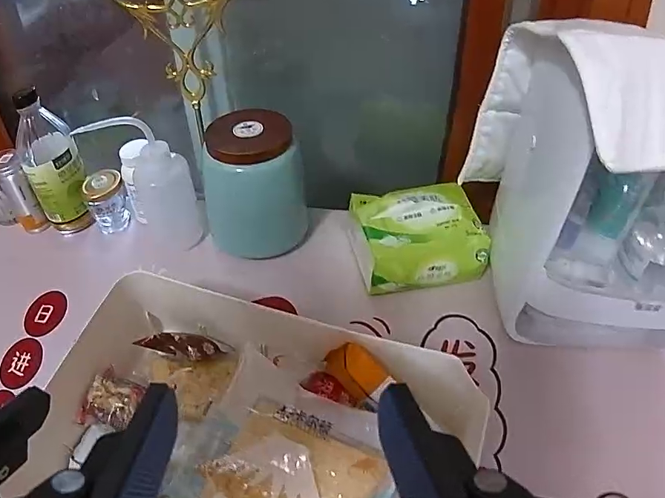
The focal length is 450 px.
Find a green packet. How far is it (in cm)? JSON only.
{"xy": [409, 237], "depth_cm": 41.9}
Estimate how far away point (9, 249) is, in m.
0.548
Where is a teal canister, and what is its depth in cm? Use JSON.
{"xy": [252, 173], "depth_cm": 41.6}
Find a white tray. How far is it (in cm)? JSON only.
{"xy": [450, 398], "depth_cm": 32.9}
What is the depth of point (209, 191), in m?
0.460
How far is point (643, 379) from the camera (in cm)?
35.3
